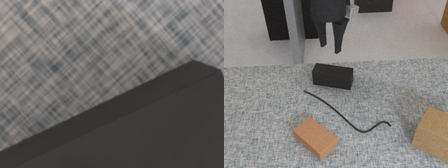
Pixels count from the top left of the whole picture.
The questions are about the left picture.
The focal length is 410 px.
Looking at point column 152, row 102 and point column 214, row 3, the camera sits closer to point column 152, row 102.
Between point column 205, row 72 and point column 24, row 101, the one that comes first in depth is point column 205, row 72.
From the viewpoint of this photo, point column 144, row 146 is 142 millimetres away.
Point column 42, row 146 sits 153 millimetres from the camera.
